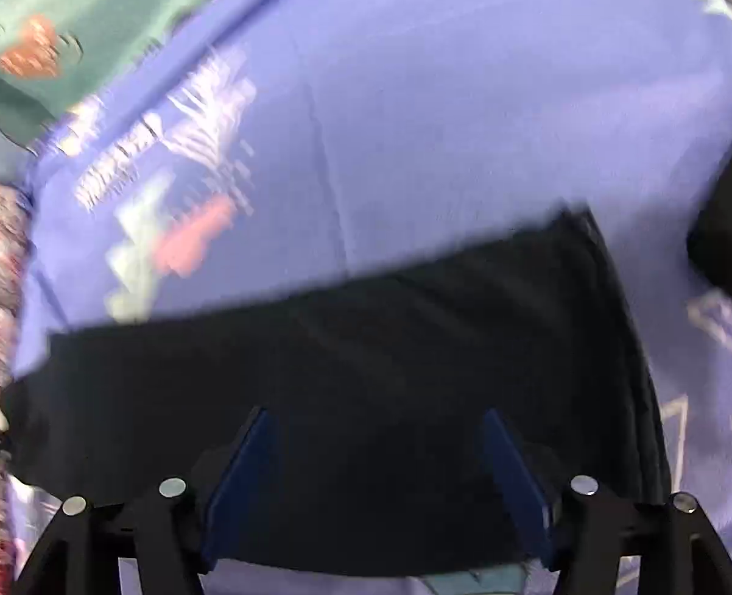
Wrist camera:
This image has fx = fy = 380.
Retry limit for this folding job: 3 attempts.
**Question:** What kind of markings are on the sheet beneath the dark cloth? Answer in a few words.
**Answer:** Printed colourful shapes and line drawings

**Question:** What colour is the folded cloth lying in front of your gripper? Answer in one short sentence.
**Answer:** The folded cloth is black.

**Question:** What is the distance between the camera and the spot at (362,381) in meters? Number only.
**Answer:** 0.158

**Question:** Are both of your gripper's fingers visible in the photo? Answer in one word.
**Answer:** Yes

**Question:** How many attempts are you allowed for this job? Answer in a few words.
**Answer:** 3 attempts

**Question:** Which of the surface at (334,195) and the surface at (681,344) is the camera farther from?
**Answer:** surface at (334,195)

